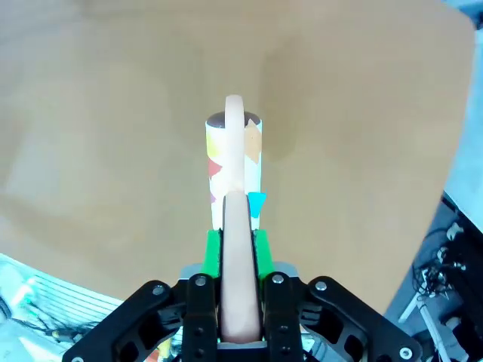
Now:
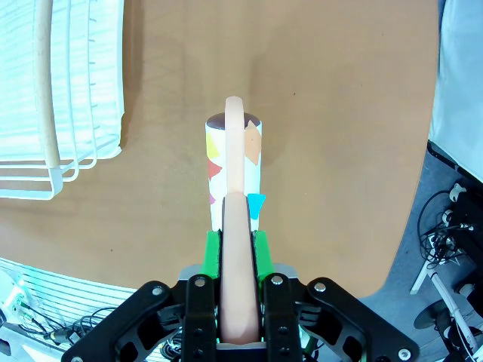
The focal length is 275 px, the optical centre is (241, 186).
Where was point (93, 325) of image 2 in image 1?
hidden
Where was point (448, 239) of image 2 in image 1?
[440, 274]
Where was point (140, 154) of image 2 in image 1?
[182, 200]
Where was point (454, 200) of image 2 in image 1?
[451, 238]
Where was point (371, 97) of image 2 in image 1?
[394, 175]
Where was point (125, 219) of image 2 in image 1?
[158, 251]
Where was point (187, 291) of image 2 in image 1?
on the gripper
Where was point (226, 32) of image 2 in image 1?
[278, 103]
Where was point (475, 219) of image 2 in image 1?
[468, 259]
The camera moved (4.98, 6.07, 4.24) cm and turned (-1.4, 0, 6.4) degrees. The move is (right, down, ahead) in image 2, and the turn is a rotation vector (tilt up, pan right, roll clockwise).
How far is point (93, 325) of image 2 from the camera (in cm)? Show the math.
In image 1: hidden, so can't triangulate
Depth ≈ 64.5 cm
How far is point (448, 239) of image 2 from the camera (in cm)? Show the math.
In image 1: (440, 274)
Lens distortion: too large to triangulate
Depth ≈ 141.4 cm
